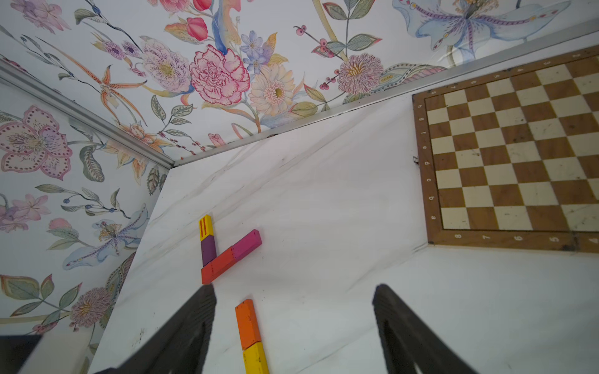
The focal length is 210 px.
**Question:** Should the TCP slide left or right to align with the orange block at (x=250, y=338)?
**Answer:** left

**Question:** Which way should the end effector shift to line up with the magenta block at (x=250, y=242), left or right?
**Answer:** left

**Question:** How much farther forward along the gripper's pointing direction is the orange block at (x=250, y=338) than the fingertips?
**Answer:** 12 cm

**Question:** Describe the move, relative to the hand, that would put the fingertips at the yellow block at (x=254, y=359).
**Answer:** left: 6 cm / down: 27 cm / forward: 10 cm

**Question:** Forward gap along the approach axis between gripper tips and the magenta block at (x=250, y=242)?
**Answer:** 25 cm

